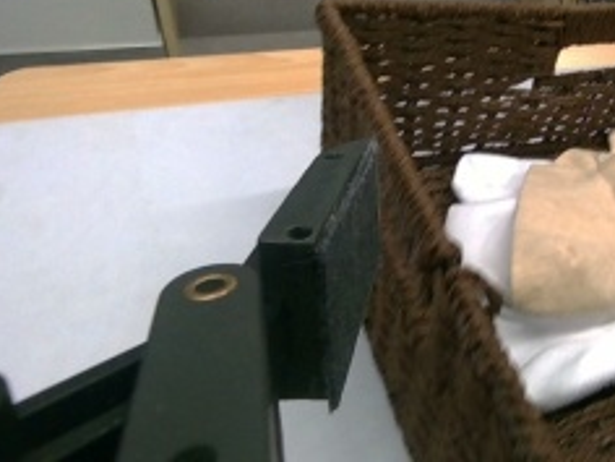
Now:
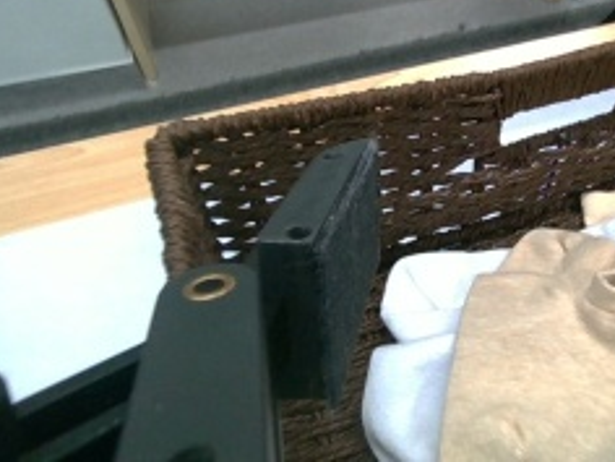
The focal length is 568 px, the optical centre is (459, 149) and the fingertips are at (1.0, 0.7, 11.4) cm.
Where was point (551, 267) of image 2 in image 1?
[588, 171]
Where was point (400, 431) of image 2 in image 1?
[476, 255]
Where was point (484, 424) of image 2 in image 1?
[545, 245]
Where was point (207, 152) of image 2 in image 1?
[351, 25]
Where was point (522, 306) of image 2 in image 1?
[571, 183]
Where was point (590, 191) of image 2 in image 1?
out of view
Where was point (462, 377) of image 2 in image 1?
[523, 222]
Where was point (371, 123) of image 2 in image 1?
[468, 28]
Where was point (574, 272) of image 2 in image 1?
[608, 171]
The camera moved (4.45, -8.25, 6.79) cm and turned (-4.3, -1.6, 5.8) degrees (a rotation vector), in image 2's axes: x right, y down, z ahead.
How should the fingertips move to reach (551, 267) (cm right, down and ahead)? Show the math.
Match in image 1: (588, 171)
Lens distortion: small
Corrected for the turn = (588, 171) rotated by (4.3, 1.6, -5.8) degrees = (604, 114)
Parallax in y = 114 − 267 = -153 px
Pixels from centre = 114 − 149 = -35 px
Depth = (focal length × move down − pixels from centre × move ahead) / parallax = (568 × (-8.25) − (-35) × 6.79) / (-153) = (-4686 − (-237.65)) / (-153) = -4448.35 / (-153) = 29.1 cm
Right of the camera = (x − centre x) × depth / focal length = (551 − 459) × 29.1 / 568 = 4.7 cm
Down from the camera = (y − centre y) × depth / focal length = (267 − 149) × 29.1 / 568 = 6.0 cm
From the fingertips = (right, down, depth) − fingertips = (4.7, 6.0, 29.1) − (1.0, 0.7, 11.4) = (3.7, 5.3, 17.7) cm
If I closed now, would that point be between the fingertips? no
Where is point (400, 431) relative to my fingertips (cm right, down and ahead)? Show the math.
Match in image 1: (476, 255)
Lens distortion: small
Corrected for the turn = (476, 255) rotated by (4.3, 1.6, -5.8) degrees = (500, 209)
Parallax in y = 209 − 431 = -222 px
Pixels from centre = 209 − 149 = 60 px
Depth = (focal length × move down − pixels from centre × move ahead) / parallax = (568 × (-8.25) − 60 × 6.79) / (-222) = (-4686 − 407.4) / (-222) = -5093.4 / (-222) = 22.9 cm
Right of the camera = (x − centre x) × depth / focal length = (400 − 459) × 22.9 / 568 = -2.4 cm
Down from the camera = (y − centre y) × depth / focal length = (431 − 149) × 22.9 / 568 = 11.4 cm
From the fingertips = (right, down, depth) − fingertips = (-2.4, 11.4, 22.9) − (1.0, 0.7, 11.4) = (-3.4, 10.7, 11.5) cm
If I closed now, would that point be between the fingertips? no
